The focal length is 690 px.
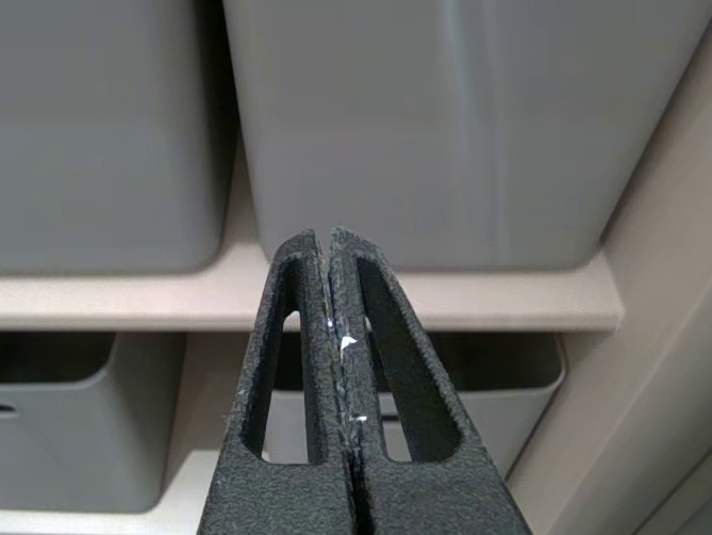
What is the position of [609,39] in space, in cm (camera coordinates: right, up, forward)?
(11.9, 10.8, 34.2)

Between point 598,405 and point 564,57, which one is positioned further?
point 598,405

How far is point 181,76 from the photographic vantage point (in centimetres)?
35.2

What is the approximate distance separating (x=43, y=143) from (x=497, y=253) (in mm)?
289

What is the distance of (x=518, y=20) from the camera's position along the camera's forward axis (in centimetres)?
33.1

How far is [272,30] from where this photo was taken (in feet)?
1.07

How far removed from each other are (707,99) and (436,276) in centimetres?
18.8

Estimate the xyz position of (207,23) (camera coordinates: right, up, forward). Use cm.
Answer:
(-7.9, 12.8, 35.7)

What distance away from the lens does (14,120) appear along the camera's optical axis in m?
0.36

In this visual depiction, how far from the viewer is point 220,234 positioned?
47.1 cm

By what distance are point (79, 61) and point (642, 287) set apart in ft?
1.16

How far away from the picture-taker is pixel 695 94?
1.244ft

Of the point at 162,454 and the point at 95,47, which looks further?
the point at 162,454

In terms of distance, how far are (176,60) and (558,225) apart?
0.25 meters

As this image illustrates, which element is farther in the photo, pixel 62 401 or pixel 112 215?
pixel 62 401

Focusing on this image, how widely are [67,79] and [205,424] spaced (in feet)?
1.84

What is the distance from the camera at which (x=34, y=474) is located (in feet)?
2.16

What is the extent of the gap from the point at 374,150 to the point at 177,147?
0.11 m

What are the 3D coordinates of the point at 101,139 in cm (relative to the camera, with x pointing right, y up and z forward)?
(-14.3, 7.2, 37.1)

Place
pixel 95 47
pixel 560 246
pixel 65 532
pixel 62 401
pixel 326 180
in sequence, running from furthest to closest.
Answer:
1. pixel 65 532
2. pixel 62 401
3. pixel 560 246
4. pixel 326 180
5. pixel 95 47

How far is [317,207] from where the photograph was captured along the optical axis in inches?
16.64

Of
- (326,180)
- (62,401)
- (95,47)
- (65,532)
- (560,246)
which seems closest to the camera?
(95,47)

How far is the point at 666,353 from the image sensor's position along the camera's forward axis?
1.391 feet
